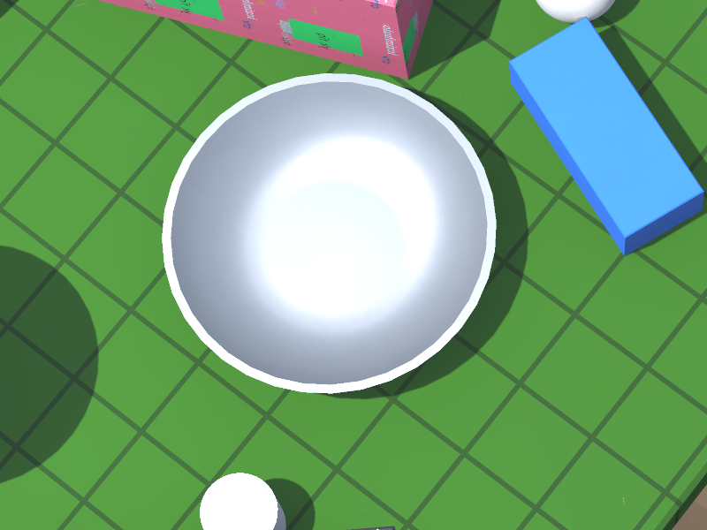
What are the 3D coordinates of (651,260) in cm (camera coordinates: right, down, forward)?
(10.2, -0.2, 90.8)

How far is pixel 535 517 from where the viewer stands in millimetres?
886

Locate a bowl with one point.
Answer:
[329,233]

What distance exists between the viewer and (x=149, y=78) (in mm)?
943

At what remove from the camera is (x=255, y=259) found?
916 mm

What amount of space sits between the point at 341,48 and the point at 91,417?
0.15 m

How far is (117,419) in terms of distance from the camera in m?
0.91

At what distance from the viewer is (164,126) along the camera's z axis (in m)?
0.94

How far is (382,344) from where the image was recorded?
2.947 feet

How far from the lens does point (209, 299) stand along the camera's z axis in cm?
90.2

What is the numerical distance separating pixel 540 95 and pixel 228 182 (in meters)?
0.11

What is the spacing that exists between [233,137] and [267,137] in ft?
0.04

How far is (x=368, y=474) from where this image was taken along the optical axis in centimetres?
89.5

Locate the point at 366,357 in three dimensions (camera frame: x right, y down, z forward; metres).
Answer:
(0.004, 0.031, 0.895)

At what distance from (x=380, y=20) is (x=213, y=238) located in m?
0.10
